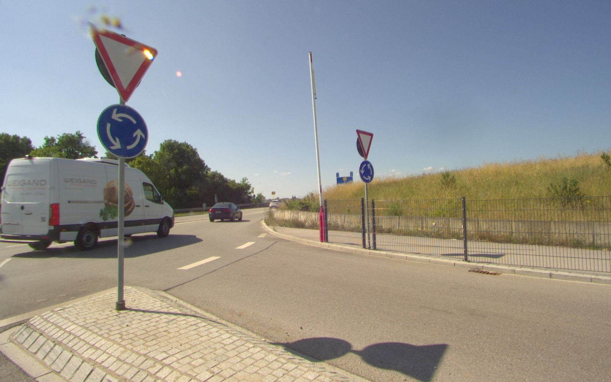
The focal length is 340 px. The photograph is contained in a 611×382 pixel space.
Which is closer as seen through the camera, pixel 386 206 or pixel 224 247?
pixel 224 247

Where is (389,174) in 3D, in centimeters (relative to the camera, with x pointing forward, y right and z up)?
(2546, 621, 117)

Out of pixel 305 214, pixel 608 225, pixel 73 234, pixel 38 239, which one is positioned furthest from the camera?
pixel 305 214

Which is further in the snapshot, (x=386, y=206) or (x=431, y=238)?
(x=386, y=206)

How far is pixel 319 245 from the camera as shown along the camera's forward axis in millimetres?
10324

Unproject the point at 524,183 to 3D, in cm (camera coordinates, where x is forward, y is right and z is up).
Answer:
(1733, 1095, 35)

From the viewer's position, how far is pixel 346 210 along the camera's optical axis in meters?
19.4

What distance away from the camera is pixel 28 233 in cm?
865

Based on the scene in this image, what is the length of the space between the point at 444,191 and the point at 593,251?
966 centimetres

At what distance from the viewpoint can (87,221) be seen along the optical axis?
9.90 m

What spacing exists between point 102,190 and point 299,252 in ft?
21.5

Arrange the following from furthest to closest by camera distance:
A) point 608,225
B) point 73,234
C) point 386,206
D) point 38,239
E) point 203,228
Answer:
point 203,228 → point 386,206 → point 608,225 → point 73,234 → point 38,239

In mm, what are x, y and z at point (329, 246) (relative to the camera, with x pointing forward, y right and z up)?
(9922, 693, -1565)

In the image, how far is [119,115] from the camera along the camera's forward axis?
3787mm

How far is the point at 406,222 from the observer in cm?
1384

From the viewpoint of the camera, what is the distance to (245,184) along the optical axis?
231 feet

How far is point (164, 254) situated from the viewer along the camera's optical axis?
887 centimetres

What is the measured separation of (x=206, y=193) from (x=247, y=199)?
11866 mm

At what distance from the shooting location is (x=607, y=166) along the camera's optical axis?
1702 cm

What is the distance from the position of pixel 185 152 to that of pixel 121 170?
56.4 meters

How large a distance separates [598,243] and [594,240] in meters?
0.15

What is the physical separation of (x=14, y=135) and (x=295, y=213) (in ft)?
198

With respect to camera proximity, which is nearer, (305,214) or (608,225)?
(608,225)
